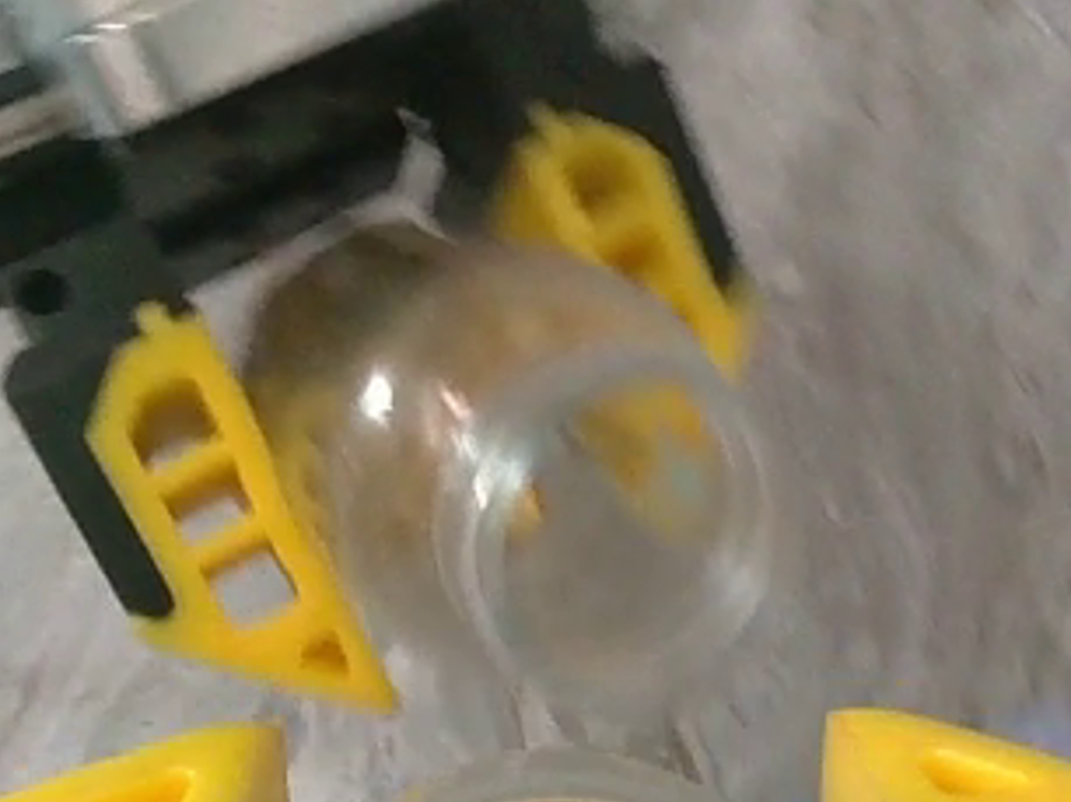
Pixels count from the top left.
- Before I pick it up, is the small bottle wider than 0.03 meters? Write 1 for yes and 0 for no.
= 1
